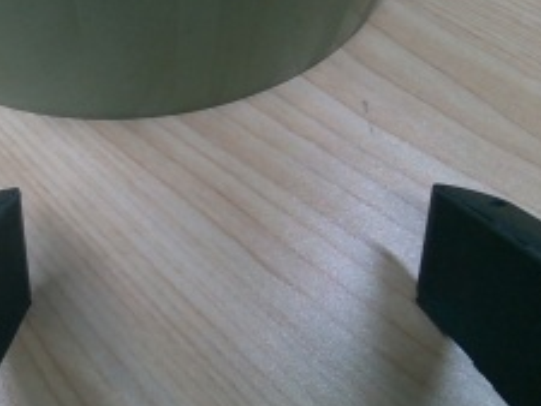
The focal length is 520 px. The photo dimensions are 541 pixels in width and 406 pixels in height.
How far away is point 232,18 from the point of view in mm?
97

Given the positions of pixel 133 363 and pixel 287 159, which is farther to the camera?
pixel 287 159

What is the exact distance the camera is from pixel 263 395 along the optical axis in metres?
0.096

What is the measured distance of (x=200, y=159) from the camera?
4.56 inches

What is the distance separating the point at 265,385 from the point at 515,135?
0.083 meters

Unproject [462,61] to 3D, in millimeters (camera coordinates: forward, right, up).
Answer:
(141, 48, 36)

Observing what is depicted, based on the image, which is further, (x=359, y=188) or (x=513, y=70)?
(x=513, y=70)

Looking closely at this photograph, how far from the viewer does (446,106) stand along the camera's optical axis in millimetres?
133

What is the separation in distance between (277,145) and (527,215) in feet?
0.174

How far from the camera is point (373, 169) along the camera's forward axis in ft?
0.399

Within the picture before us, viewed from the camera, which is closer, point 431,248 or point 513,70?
point 431,248

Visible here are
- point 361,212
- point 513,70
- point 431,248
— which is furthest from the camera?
point 513,70

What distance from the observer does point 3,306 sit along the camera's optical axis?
0.248ft

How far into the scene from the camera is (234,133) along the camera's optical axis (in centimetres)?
12.0

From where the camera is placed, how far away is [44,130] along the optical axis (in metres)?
0.113

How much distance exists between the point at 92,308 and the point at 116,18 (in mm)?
55

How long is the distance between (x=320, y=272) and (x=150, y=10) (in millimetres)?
60

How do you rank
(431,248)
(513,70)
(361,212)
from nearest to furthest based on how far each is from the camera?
(431,248) → (361,212) → (513,70)

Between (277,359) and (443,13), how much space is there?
0.341ft

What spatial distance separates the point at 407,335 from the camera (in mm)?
106

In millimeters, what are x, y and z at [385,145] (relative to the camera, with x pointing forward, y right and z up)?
(125, 26, 13)

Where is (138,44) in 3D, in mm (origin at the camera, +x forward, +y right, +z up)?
(96, -25, 30)
